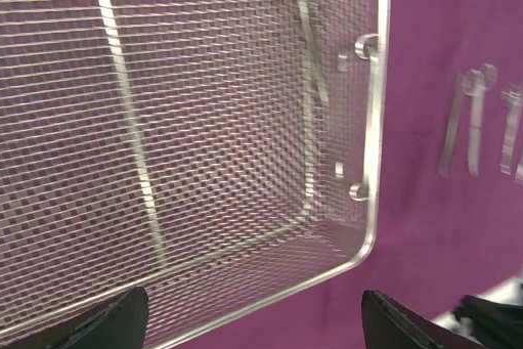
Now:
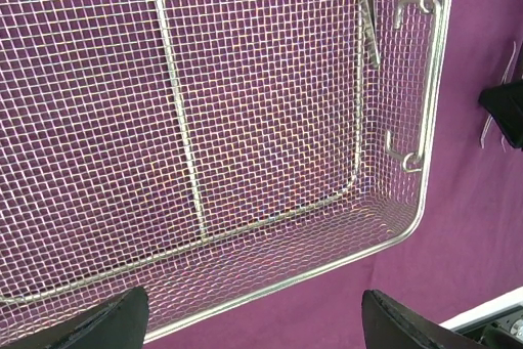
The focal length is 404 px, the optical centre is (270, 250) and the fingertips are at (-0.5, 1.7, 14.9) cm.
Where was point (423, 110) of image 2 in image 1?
[367, 144]
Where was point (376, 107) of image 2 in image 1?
[326, 141]
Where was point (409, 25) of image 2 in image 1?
[352, 68]
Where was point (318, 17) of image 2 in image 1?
[264, 61]
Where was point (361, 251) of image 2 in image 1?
[318, 275]
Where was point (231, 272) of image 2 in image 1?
[192, 302]
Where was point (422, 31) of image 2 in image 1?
[363, 75]
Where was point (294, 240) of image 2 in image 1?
[252, 267]
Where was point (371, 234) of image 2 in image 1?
[326, 260]
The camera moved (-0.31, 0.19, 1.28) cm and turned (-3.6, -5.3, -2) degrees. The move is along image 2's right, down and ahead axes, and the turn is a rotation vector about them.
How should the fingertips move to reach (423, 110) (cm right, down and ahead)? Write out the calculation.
Match in image 1: (367, 144)
Lens distortion: small
Corrected for the turn = (367, 144) rotated by (3.6, 5.3, 2) degrees = (414, 117)
Parallax in x = 414 - 423 = -9 px, too small to triangulate
Estimated depth ≈ 28.8 cm
Right of the camera ≈ 11.0 cm
Down from the camera ≈ -10.1 cm
Offset = (right, down, depth) - fingertips = (11.0, -10.1, 28.8) - (-0.5, 1.7, 14.9) = (11.5, -11.8, 13.9) cm
Is that point where the fingertips would close? no
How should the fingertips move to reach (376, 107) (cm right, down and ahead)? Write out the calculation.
Match in image 1: (326, 141)
Lens distortion: small
Corrected for the turn = (326, 141) rotated by (3.6, 5.3, 2) degrees = (371, 114)
Parallax in y = 114 - 107 = 7 px, too small to triangulate
Estimated depth ≈ 33.7 cm
Right of the camera = (x - centre x) × depth / focal length = (376 - 270) × 33.7 / 404 = 8.8 cm
Down from the camera = (y - centre y) × depth / focal length = (107 - 250) × 33.7 / 404 = -11.9 cm
Offset = (right, down, depth) - fingertips = (8.8, -11.9, 33.7) - (-0.5, 1.7, 14.9) = (9.3, -13.6, 18.8) cm
Is that point where the fingertips would close? no
